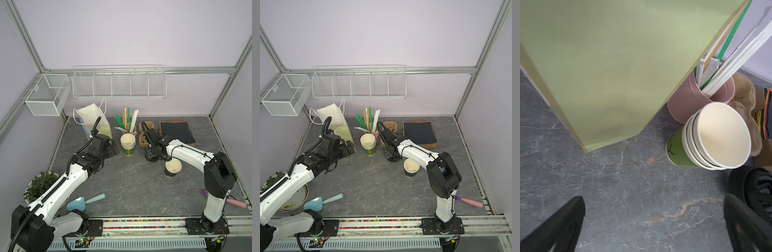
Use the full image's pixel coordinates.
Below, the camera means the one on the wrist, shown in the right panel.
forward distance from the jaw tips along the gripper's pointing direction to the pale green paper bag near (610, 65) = 2.5 cm
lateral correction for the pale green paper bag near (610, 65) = left
